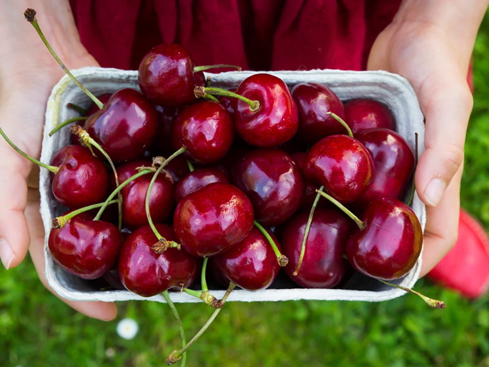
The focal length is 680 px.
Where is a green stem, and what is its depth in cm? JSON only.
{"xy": [34, 23], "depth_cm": 24.1}
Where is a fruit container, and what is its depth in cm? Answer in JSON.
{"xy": [280, 287], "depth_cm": 26.1}
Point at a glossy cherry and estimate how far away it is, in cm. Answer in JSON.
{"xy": [212, 219], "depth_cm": 22.4}
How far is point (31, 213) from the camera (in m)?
0.288
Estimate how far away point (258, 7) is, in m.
0.290
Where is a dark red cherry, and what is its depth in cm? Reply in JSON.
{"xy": [386, 240], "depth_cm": 23.2}
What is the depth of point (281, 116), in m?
0.236
